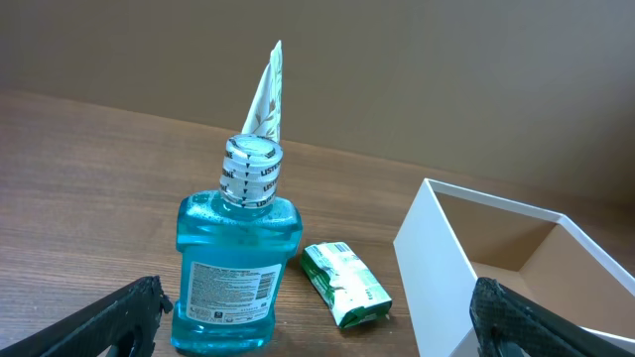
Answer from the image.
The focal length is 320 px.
If the blue mouthwash bottle at x=239, y=229 is tapped gently on its right side as the camera sees it, so it shifts a bit, are the green packet at x=358, y=300 and the blue mouthwash bottle at x=239, y=229 closer together or further apart afterwards?
A) closer together
B) further apart
B) further apart

If objects in the photo were listed from top to bottom, which of the green packet at x=358, y=300 or the blue mouthwash bottle at x=239, y=229 would come later?
A) the green packet
B) the blue mouthwash bottle
A) the green packet

With a dark bar growing down from the image's top, would the blue mouthwash bottle at x=239, y=229 stay uncovered longer than the green packet at x=358, y=300?
A) yes
B) no
B) no

Dragging a cursor across the photo from the left edge to the right edge, which would it pass first, the green packet at x=358, y=300 or the blue mouthwash bottle at x=239, y=229?
A) the green packet
B) the blue mouthwash bottle
B) the blue mouthwash bottle

Compared with the green packet at x=358, y=300, does the blue mouthwash bottle at x=239, y=229 need the focus ring turned more toward infinity?
A) no
B) yes
A) no

